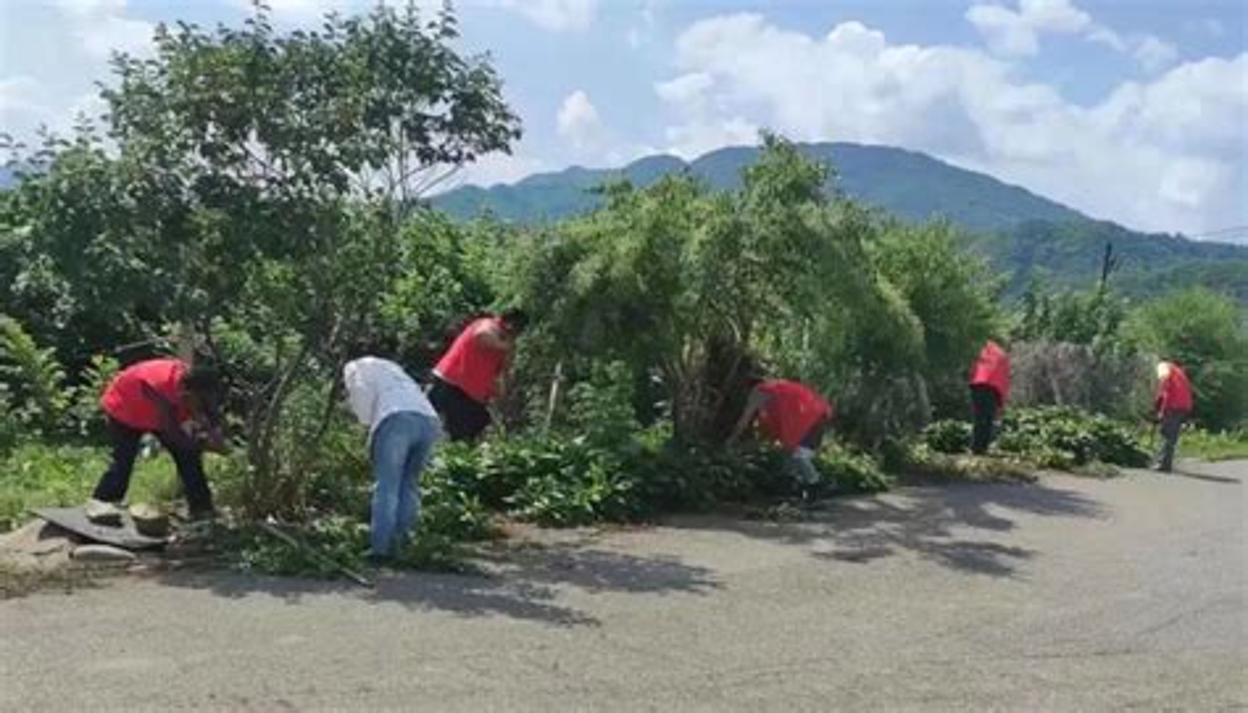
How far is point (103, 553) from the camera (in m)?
8.781
